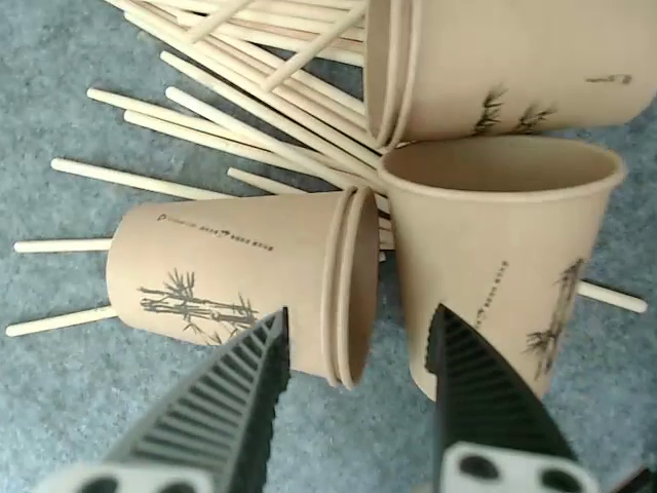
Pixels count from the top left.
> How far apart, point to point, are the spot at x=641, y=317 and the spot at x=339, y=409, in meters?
0.141 meters
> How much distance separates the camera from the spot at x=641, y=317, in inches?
8.0 inches
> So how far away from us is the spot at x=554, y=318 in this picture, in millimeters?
148 millimeters
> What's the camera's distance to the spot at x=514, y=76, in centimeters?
14.3 centimeters
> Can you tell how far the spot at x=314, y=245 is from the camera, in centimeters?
14.7 centimeters
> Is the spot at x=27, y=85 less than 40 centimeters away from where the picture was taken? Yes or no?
yes
